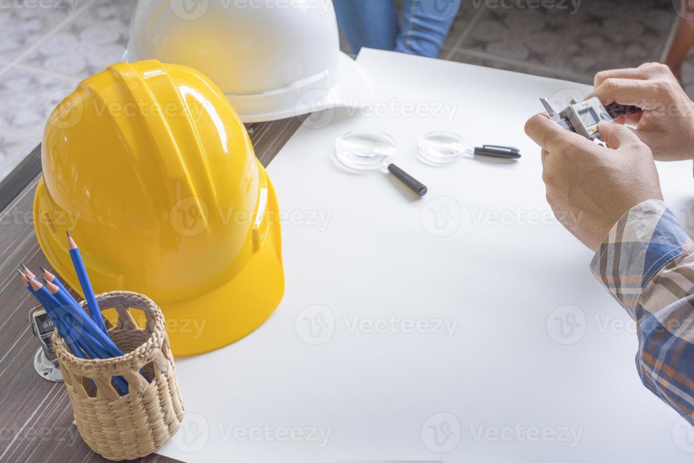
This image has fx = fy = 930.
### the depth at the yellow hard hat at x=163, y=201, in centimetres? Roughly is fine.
80

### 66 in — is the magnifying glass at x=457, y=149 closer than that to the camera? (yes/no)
Yes.

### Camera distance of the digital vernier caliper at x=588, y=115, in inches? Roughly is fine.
36

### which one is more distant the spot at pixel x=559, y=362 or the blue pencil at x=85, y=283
spot at pixel x=559, y=362

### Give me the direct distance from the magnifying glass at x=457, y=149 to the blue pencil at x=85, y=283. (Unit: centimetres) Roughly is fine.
49

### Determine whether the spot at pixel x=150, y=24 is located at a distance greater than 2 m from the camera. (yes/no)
No.

